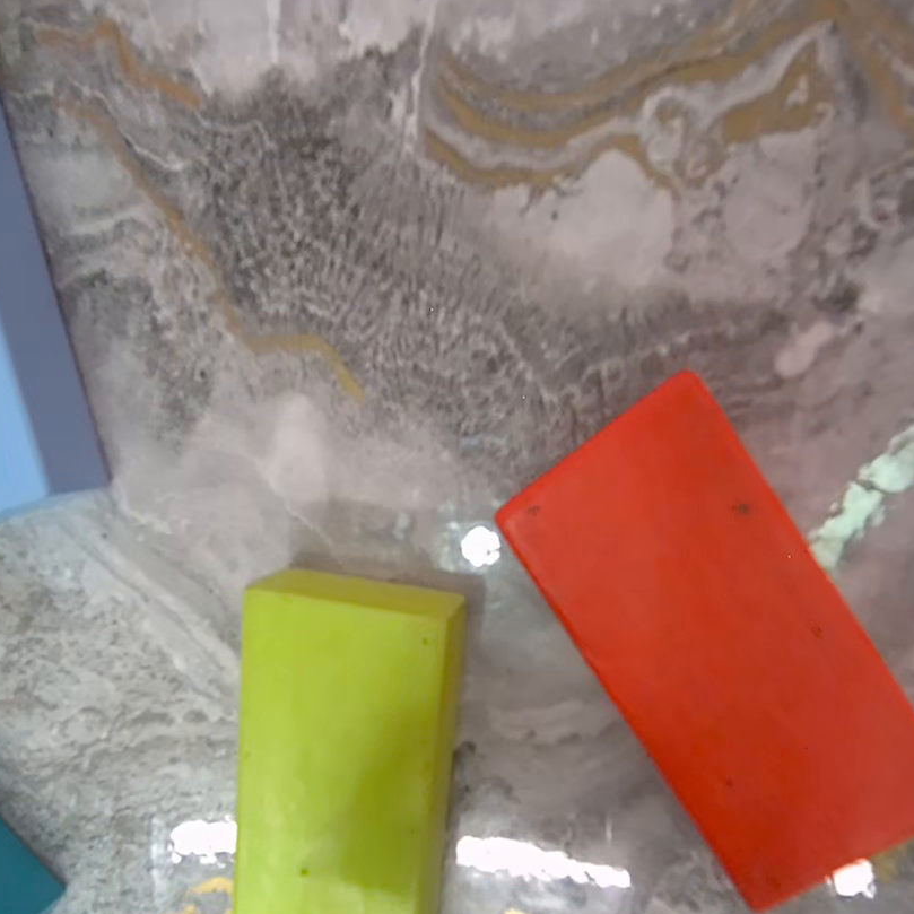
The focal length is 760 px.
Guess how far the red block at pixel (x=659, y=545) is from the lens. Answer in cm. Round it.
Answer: 9 cm
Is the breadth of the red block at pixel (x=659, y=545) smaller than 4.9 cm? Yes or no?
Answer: yes
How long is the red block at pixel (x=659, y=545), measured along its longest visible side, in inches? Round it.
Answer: 2 in
